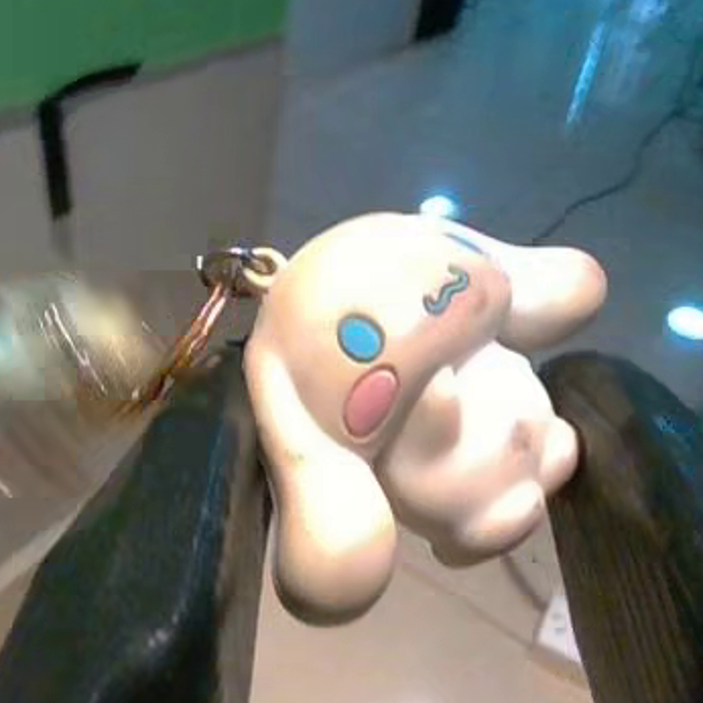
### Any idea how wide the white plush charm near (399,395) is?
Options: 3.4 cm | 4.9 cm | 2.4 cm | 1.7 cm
3.4 cm

